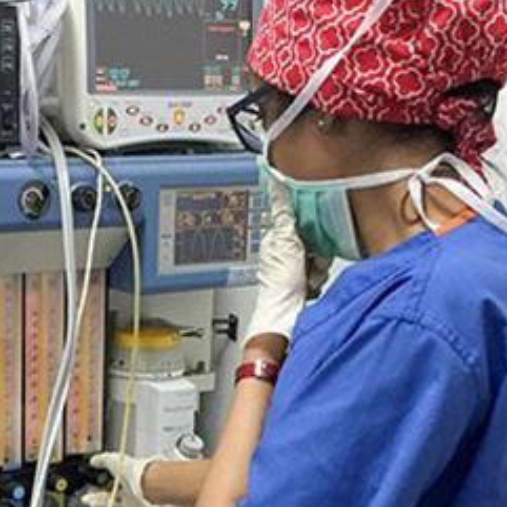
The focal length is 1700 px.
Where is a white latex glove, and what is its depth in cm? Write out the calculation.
Location: (282, 272)
Edges: (278, 335), (287, 190)
Apparent span = sqrt((287 - 278)^2 + (335 - 190)^2) = 145 px
True span ≈ 16.2 cm
Distance = focal length * true span / apparent span = 1700 * 16.2 / 145 = 189.9 cm
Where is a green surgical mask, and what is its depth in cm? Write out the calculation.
Location: (329, 209)
Edges: (293, 209), (419, 171)
Apparent span = sqrt((419 - 293)^2 + (209 - 171)^2) = 132 px
True span ≈ 13.9 cm
Distance = focal length * true span / apparent span = 1700 * 13.9 / 132 = 179.0 cm
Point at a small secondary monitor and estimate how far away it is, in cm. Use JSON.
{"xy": [156, 17], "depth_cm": 237.1}
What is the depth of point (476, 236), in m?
1.689
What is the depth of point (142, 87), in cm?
236.9
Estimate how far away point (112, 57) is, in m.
2.342
